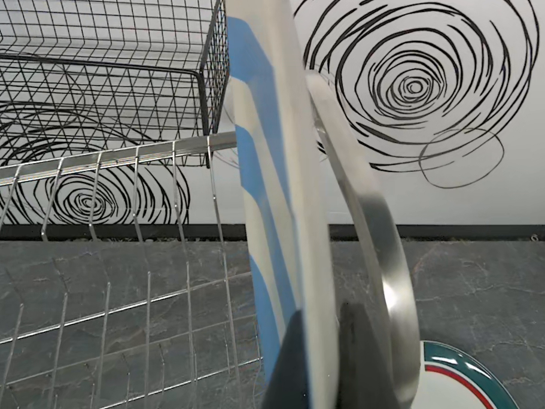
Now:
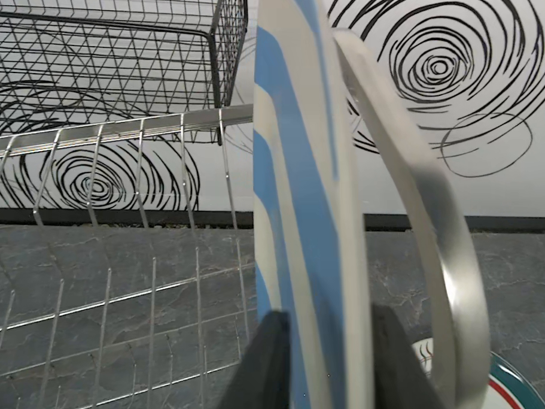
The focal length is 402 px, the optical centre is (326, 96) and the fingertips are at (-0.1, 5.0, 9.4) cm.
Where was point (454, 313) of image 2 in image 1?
[387, 315]
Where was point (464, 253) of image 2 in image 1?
[400, 268]
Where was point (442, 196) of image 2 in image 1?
[384, 221]
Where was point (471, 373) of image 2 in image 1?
[406, 362]
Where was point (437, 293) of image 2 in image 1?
[376, 300]
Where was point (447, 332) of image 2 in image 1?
[383, 330]
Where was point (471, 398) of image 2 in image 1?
[408, 382]
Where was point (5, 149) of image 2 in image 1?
[13, 176]
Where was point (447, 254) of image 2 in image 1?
[386, 269]
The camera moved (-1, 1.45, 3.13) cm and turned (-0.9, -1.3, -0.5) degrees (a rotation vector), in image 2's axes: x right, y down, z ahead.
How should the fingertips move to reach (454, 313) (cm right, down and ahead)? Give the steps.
Match in image 1: (387, 315)
Lens distortion: small
Corrected for the turn = (387, 315) rotated by (0.9, 1.3, 0.5) degrees = (394, 308)
Disparity in x = 394 - 454 = -60 px
Pixels from centre = 394 - 326 = 68 px
Depth = (focal length · move right - pixels from centre · move ahead) / disparity = (402 · (-1) - 68 · 3.13) / (-60) = (-402 - 212.84) / (-60) = -614.84 / (-60) = 10.2 cm
Right of the camera ≈ 3.3 cm
Down from the camera ≈ 5.2 cm
Offset = (right, down, depth) - fingertips = (3.3, 5.2, 10.2) - (-0.1, 5.0, 9.4) = (3.4, 0.2, 0.8) cm
Is that point where the fingertips would close? maybe
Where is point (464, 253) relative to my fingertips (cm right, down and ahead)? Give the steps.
Match in image 1: (400, 268)
Lens distortion: small
Corrected for the turn = (400, 268) rotated by (0.9, 1.3, 0.5) degrees = (407, 262)
Disparity in x = 407 - 464 = -57 px
Pixels from centre = 407 - 326 = 81 px
Depth = (focal length · move right - pixels from centre · move ahead) / disparity = (402 · (-1) - 81 · 3.13) / (-57) = (-402 - 253.53) / (-57) = -655.53 / (-57) = 11.5 cm
Right of the camera ≈ 4.0 cm
Down from the camera ≈ 4.2 cm
Offset = (right, down, depth) - fingertips = (4.0, 4.2, 11.5) - (-0.1, 5.0, 9.4) = (4.1, -0.8, 2.1) cm
Is that point where the fingertips would close? no
